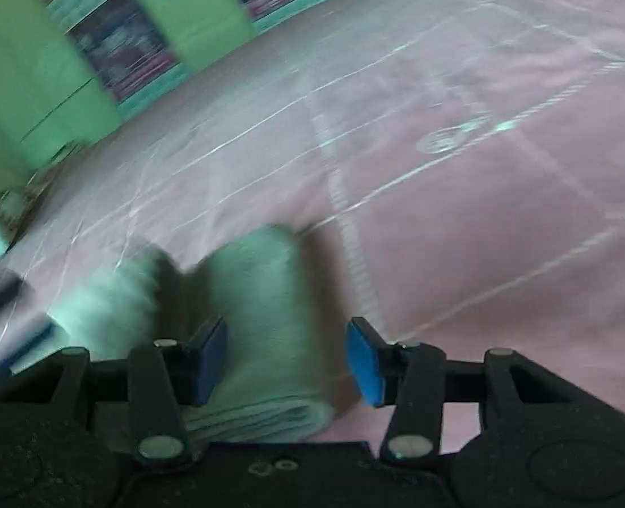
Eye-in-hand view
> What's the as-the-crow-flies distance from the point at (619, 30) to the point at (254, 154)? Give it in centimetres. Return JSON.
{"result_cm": 46.4}
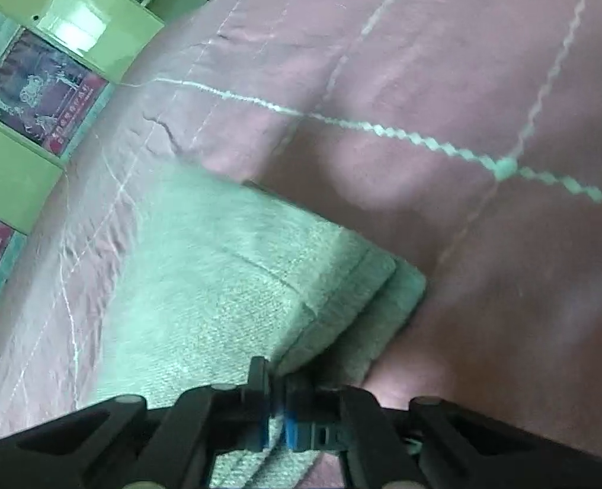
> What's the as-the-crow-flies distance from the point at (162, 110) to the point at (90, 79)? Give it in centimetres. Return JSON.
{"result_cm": 144.5}
